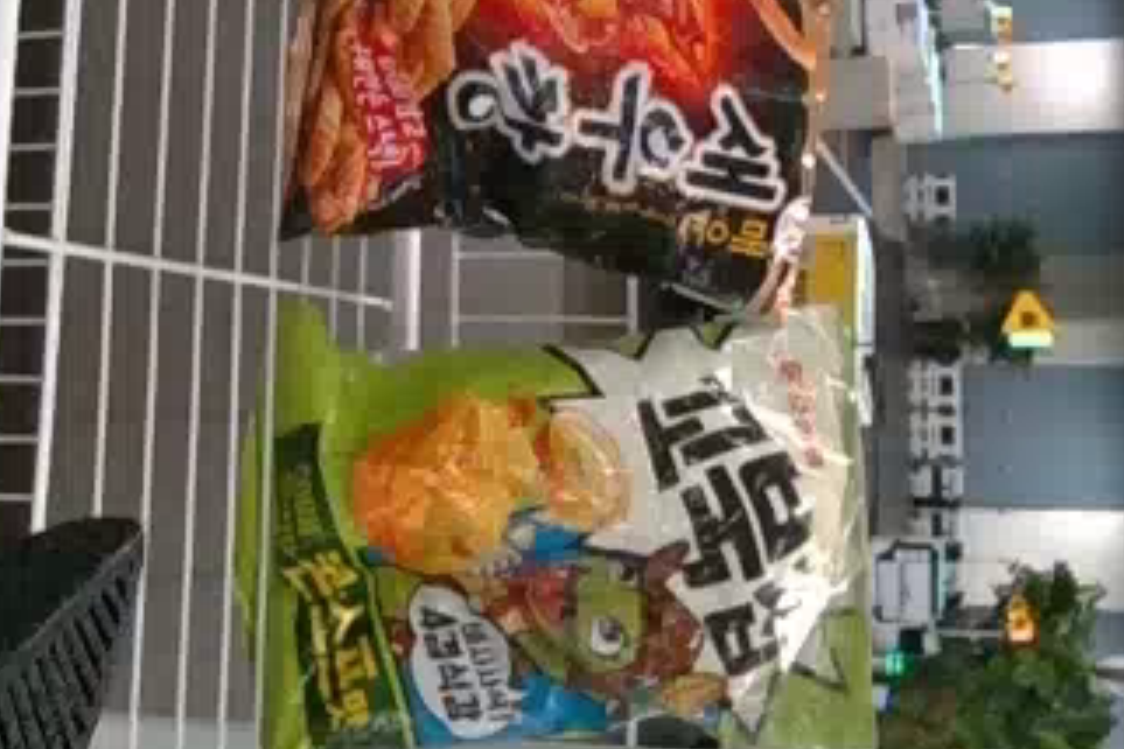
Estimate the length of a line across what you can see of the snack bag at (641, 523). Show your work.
Real size ~ 22.5 cm
Opposite edges: (240, 548), (859, 511)
Apparent size = sqrt((859 - 240)**2 + (548 - 511)**2) = 620 px
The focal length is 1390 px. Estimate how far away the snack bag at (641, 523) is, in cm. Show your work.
Distance from the camera = focal length * real size / apparent size = 1390 * 22.5 / 620 = 50.4 cm
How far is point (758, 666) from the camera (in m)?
0.493
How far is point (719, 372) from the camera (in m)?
0.521
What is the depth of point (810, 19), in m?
0.543
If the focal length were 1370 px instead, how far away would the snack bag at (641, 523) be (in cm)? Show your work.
Distance from the camera = focal length * real size / apparent size = 1370 * 22.5 / 620 = 49.7 cm
